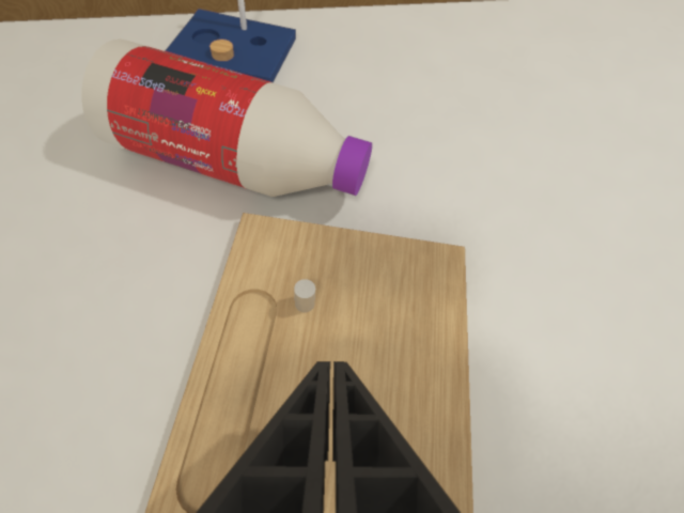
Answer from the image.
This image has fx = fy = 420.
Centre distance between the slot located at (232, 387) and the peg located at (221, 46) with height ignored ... 10 inches
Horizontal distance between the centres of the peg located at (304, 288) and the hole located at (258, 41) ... 9 inches
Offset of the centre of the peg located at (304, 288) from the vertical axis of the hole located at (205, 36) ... 9 inches
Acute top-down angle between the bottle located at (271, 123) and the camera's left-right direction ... 19°
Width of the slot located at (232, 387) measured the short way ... 1 inch
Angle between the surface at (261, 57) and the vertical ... 90°
